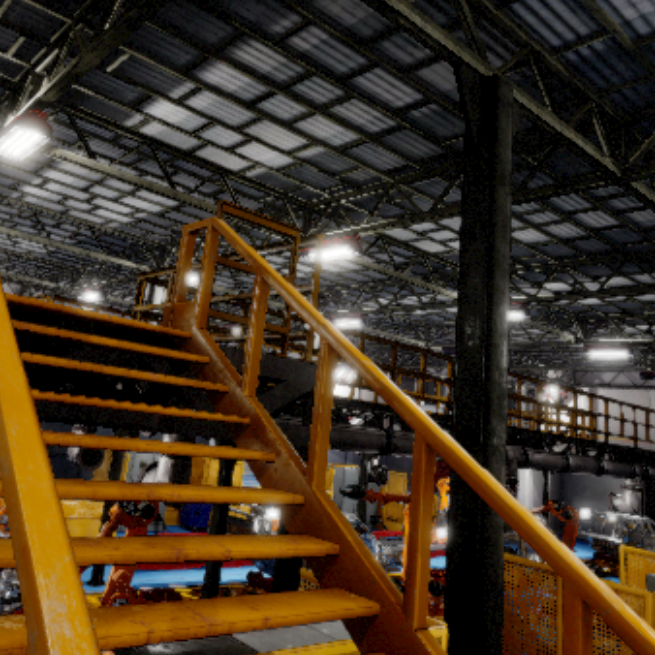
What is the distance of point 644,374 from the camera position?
31.7m

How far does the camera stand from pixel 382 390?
3480 millimetres

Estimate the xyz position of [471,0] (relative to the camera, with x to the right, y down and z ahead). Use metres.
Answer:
(1.81, -4.16, 7.64)

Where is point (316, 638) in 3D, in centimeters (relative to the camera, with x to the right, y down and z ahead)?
(-11, 210, 457)

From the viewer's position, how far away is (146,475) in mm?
9472

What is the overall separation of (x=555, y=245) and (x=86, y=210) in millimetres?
13778

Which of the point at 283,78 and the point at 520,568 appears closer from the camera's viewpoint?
the point at 520,568

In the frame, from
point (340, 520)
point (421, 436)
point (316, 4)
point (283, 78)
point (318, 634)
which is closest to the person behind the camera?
point (421, 436)

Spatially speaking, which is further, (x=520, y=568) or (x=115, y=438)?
(x=520, y=568)

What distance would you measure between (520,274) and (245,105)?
12860mm

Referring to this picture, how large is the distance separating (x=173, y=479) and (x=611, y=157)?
27.9ft

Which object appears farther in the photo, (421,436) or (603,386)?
(603,386)

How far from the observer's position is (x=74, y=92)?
1097cm

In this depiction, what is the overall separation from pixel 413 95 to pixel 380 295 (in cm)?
1625

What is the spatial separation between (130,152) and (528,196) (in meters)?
7.91

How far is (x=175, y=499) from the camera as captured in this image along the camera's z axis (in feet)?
10.3

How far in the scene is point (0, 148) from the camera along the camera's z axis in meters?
10.2

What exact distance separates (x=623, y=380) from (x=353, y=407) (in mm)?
32514

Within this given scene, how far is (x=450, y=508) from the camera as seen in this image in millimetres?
7037

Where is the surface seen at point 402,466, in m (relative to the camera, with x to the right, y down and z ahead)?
(5.44, 10.36, 50.55)

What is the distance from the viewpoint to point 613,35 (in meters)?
8.46

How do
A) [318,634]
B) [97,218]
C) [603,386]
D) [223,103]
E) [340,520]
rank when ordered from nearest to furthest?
1. [340,520]
2. [318,634]
3. [223,103]
4. [97,218]
5. [603,386]

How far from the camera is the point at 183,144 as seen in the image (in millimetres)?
12962
